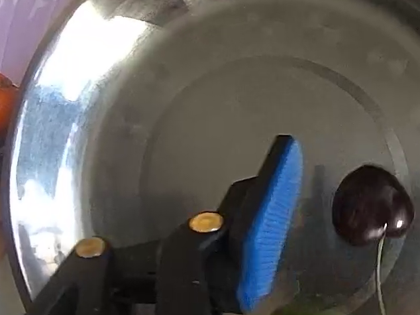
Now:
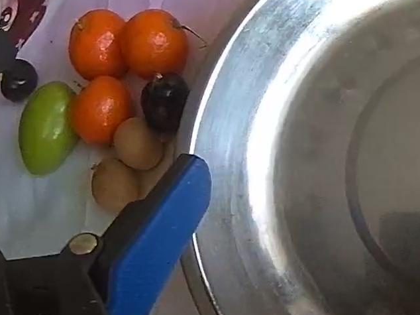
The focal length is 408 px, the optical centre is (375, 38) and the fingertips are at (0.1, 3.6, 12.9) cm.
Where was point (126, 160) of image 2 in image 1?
out of view
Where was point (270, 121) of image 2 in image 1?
[74, 165]
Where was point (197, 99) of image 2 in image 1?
[9, 157]
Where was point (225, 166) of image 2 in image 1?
[40, 213]
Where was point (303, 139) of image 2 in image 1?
[102, 177]
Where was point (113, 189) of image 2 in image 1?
out of view
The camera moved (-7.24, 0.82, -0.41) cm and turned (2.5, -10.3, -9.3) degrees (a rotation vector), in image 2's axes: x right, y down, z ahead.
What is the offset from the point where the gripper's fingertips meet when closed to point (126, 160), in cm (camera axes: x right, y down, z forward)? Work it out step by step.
In image 1: out of view, so can't triangulate
Depth by eye ≈ 15.8 cm
Right of the camera ≈ -11.6 cm
Down from the camera ≈ 5.7 cm
From the fingertips = (right, down, depth) - fingertips = (-11.6, 5.7, 15.8) - (0.1, 3.6, 12.9) = (-11.7, 2.1, 2.9) cm
If I closed now, would that point be between the fingertips? no
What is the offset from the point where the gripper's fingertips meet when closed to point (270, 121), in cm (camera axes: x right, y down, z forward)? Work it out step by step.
In image 1: (74, 165)
Lens distortion: too large to triangulate
Depth by eye ≈ 16.8 cm
Right of the camera ≈ -4.5 cm
Down from the camera ≈ 3.5 cm
From the fingertips = (right, down, depth) - fingertips = (-4.5, 3.5, 16.8) - (0.1, 3.6, 12.9) = (-4.6, -0.1, 3.9) cm
If I closed now, would that point be between the fingertips? no
